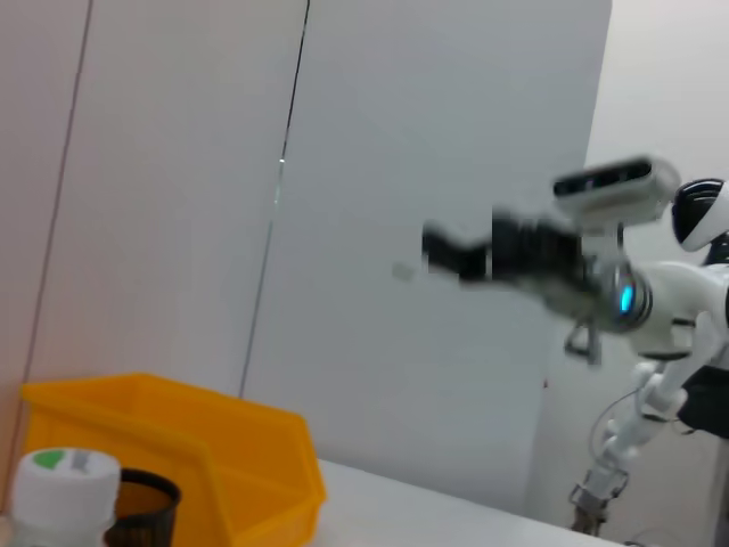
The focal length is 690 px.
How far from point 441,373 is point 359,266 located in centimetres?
18.0

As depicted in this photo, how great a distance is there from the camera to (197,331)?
2.730 feet

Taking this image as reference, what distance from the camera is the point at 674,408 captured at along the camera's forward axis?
73.25 inches

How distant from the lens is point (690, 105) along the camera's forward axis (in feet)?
7.68

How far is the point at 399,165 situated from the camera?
93.3 centimetres

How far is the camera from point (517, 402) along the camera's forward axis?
880 mm

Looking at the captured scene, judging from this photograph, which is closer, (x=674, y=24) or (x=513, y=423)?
(x=513, y=423)

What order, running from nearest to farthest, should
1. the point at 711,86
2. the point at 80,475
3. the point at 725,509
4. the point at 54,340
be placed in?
1. the point at 80,475
2. the point at 54,340
3. the point at 725,509
4. the point at 711,86

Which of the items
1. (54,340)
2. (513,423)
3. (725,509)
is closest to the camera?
(54,340)

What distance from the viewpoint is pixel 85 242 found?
2.042 feet

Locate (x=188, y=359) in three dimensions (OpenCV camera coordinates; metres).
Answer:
(-0.200, 0.099, 0.826)

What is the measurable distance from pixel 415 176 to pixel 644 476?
180.5 centimetres

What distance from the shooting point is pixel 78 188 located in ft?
1.98

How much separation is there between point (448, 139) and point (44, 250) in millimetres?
533

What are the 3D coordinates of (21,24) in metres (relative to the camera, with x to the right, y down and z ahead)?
(-0.249, -0.187, 0.520)

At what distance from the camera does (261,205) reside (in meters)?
0.94

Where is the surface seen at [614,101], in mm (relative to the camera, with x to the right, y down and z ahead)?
(885, -600, 2405)

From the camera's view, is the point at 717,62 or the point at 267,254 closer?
the point at 267,254

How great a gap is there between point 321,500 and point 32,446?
0.23m

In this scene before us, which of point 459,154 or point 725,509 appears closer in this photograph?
point 459,154

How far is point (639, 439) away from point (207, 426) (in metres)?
1.58

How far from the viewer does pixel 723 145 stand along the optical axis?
2312 millimetres

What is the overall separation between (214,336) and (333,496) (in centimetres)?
24.9
